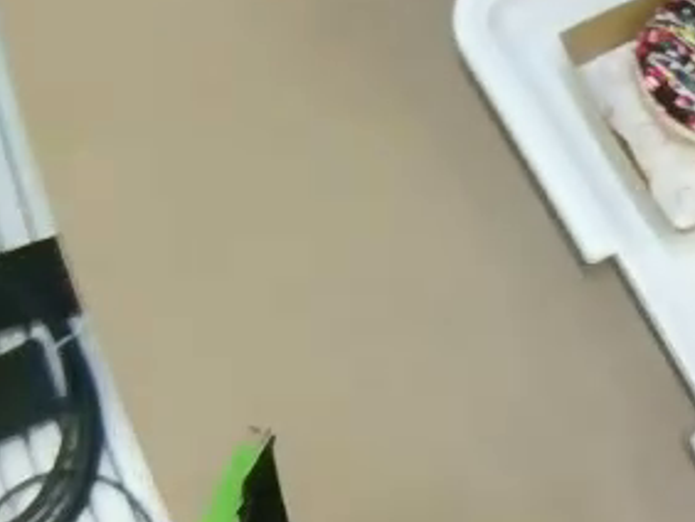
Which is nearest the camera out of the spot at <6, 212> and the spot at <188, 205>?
spot at <188, 205>

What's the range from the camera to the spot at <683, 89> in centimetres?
43.0

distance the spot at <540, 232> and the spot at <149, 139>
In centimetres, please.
22.8

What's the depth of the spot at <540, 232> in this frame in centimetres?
46.2

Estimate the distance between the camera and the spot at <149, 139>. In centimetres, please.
50.8

